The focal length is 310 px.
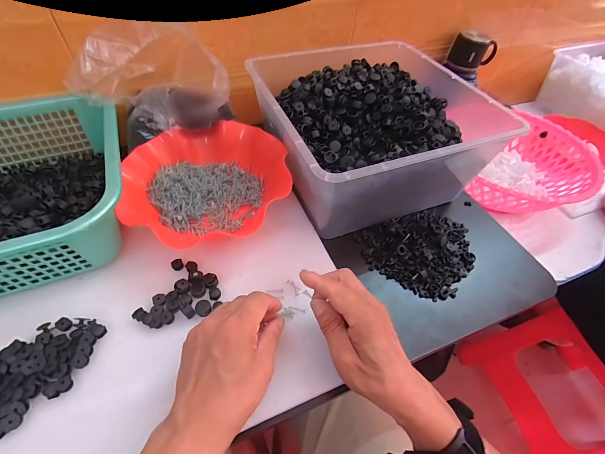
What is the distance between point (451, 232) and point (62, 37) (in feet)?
1.973

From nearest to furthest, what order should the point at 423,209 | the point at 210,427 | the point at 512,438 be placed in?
1. the point at 210,427
2. the point at 423,209
3. the point at 512,438

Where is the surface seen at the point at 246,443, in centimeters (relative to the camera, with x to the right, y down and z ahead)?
(-10.8, 41.8, 59.6)

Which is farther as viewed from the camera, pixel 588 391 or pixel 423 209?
pixel 588 391

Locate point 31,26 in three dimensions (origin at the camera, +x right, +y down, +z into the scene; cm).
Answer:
(-34.9, -25.8, 39.6)

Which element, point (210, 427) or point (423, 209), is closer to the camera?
point (210, 427)

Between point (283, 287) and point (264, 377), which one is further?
point (283, 287)

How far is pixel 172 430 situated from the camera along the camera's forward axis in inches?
9.08

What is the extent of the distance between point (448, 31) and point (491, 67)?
226 mm

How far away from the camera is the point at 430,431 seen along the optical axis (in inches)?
10.49

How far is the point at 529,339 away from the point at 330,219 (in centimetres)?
85.6

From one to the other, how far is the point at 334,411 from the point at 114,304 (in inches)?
12.45

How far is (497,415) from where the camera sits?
100.9 centimetres

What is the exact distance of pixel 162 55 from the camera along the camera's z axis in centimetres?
47.2

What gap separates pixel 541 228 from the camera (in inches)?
24.01

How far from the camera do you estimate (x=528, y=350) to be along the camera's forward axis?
1.092 m

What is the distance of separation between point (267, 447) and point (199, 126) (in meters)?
0.745

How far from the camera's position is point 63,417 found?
0.283 m

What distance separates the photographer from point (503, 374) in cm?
89.0

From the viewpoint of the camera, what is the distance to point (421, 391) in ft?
0.910

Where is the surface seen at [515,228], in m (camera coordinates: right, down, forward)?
(0.423, 0.002, 0.611)

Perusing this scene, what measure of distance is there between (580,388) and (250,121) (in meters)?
1.312

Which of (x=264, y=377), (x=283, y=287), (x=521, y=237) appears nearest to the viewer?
(x=264, y=377)
